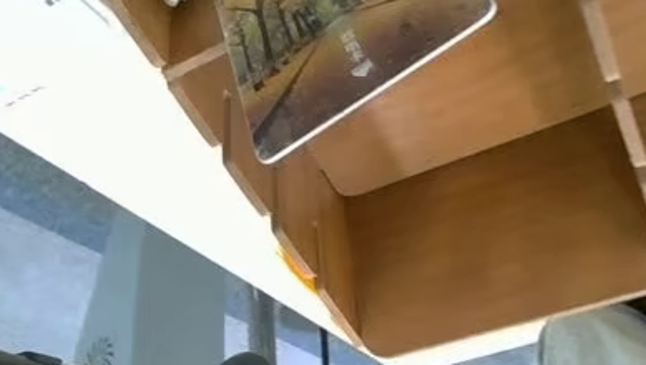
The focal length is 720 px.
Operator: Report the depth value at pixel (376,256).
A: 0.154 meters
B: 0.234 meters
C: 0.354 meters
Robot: B
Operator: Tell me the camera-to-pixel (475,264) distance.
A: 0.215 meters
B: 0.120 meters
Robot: A
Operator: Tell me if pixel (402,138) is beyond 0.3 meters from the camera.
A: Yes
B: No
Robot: B
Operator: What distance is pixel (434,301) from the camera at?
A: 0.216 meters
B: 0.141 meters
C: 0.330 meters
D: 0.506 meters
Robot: A
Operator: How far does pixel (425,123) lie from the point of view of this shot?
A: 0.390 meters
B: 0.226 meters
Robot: B
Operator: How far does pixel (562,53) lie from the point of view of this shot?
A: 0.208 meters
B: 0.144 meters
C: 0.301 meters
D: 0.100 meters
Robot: A
